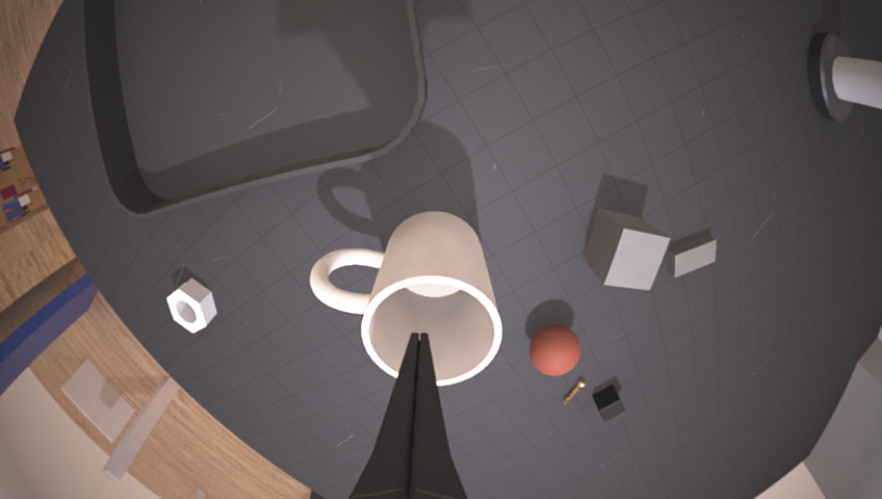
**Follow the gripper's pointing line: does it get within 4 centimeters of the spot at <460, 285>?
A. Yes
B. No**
A

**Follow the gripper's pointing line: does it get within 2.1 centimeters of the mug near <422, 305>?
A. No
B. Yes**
A

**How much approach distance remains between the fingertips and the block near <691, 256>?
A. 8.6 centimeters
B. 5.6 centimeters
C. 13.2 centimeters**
A

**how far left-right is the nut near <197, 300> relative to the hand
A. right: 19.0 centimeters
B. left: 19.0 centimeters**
B

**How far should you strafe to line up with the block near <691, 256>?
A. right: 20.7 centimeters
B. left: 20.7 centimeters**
A

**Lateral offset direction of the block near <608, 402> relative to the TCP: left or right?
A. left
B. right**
B

